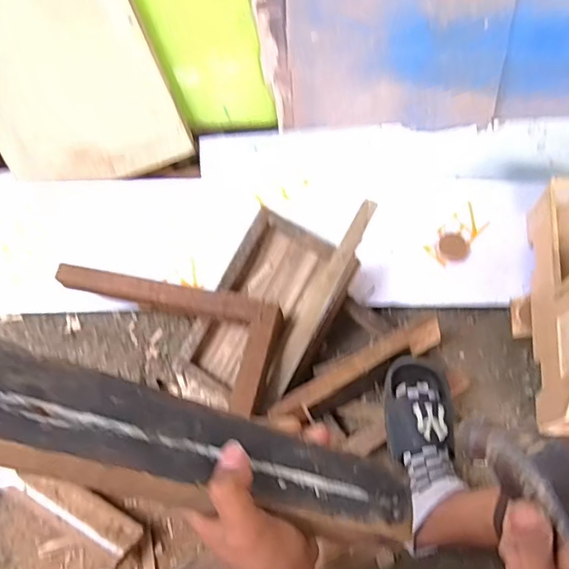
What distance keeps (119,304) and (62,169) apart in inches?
10.42

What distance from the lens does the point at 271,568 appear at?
295mm

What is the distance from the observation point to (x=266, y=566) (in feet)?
0.964

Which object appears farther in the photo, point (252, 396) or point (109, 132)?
point (109, 132)

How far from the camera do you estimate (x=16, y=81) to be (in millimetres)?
996

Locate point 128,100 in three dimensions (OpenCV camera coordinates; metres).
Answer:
(-0.256, -0.299, 0.994)

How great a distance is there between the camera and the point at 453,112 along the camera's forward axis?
0.977 metres

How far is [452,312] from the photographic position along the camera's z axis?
2.968 feet

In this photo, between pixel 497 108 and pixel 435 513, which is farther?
pixel 497 108

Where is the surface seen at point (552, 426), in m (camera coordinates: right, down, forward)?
(0.416, 0.219, 0.744)

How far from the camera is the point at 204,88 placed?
103.2 cm

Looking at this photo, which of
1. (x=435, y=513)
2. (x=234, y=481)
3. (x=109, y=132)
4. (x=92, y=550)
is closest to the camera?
(x=234, y=481)

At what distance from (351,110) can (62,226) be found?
0.558 metres

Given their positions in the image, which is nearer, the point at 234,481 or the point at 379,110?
the point at 234,481

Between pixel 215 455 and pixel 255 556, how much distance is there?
64mm

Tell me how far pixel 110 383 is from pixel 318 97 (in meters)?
0.799

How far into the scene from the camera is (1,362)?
291 mm

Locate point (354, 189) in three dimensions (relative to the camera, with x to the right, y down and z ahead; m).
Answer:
(0.134, -0.165, 0.987)

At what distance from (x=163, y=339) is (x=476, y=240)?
0.585m

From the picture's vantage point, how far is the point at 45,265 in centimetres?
100.4

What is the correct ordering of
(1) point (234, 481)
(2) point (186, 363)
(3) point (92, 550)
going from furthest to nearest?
(2) point (186, 363)
(3) point (92, 550)
(1) point (234, 481)

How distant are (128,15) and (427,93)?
0.505 m

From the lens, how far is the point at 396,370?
776mm
